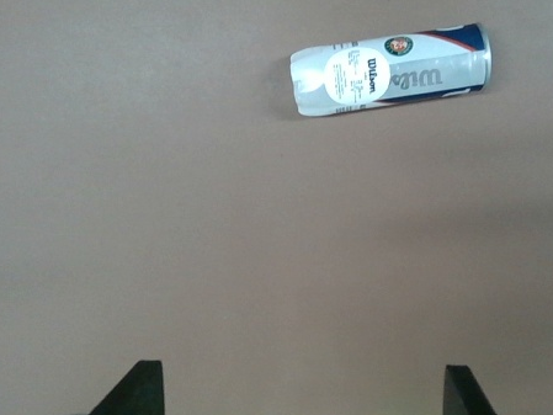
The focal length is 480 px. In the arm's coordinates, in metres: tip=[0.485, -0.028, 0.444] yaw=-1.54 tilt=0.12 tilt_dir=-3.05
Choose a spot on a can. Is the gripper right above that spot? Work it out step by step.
Can: pixel (352, 76)
Going straight down, the gripper lands at: (323, 188)
Error right in the image ~ 0.035 m
Error up in the image ~ 0.131 m
Image right, in the arm's axes = (cos(yaw), sin(yaw)) = (cos(-1.54), sin(-1.54)) = (0.031, -1.000)
Image up, in the arm's axes = (-sin(yaw), cos(yaw)) = (1.000, 0.031)
Move = error right * image right + error up * image up = 0.035 * (0.031, -1.000) + 0.131 * (1.000, 0.031) = (0.132, -0.031) m
Goal = tip + move = (0.485, -0.028) + (0.132, -0.031) = (0.617, -0.059) m
Length of the move = sqrt(0.132**2 + (-0.031)**2) = 0.136 m
Lined up (within 0.02 m)? 0.136 >= 0.02, so no
